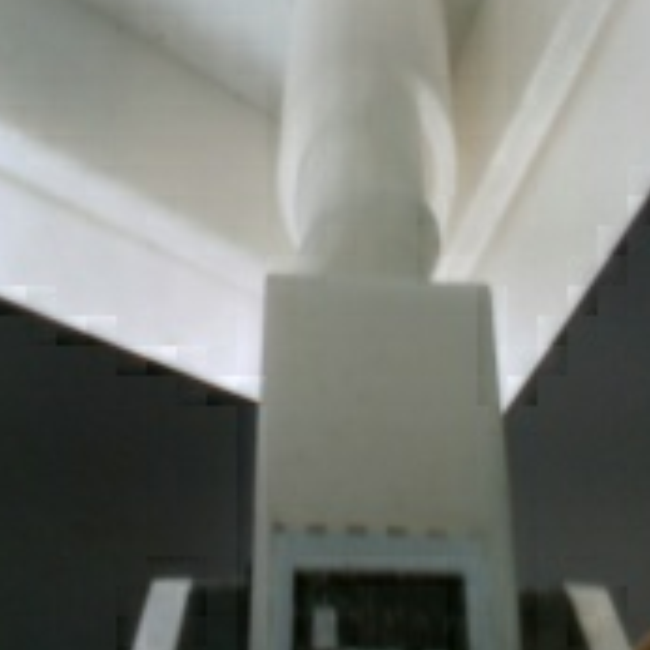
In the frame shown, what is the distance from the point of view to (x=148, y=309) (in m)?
0.126

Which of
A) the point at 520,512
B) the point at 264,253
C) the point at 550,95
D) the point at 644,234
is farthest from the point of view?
the point at 520,512

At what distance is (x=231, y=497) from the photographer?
0.216m

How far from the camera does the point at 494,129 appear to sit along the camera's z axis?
108 millimetres

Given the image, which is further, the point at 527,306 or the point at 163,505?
the point at 163,505

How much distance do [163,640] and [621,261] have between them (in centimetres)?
13.3

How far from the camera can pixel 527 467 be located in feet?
0.668

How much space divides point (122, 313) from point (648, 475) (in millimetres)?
176

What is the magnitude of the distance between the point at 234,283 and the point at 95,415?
9.4 centimetres

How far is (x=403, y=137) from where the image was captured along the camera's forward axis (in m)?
0.087

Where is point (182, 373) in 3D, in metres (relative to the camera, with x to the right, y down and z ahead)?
(-0.044, 0.008, 0.184)

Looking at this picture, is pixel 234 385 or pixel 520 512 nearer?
pixel 234 385

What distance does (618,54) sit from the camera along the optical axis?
0.096 m

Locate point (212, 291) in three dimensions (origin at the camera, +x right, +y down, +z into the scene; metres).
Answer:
(-0.023, -0.004, 0.123)

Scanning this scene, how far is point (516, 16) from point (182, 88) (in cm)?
6.8

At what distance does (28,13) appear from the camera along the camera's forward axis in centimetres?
11.8

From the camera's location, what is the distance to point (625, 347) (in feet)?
0.574

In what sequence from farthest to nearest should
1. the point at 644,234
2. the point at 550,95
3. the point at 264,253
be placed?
the point at 644,234 > the point at 264,253 > the point at 550,95

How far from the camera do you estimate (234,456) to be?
0.667 ft

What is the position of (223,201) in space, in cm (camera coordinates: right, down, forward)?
(-2.1, -1.4, 12.0)

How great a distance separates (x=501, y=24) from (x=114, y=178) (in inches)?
2.94

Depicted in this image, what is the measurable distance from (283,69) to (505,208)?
0.050 metres
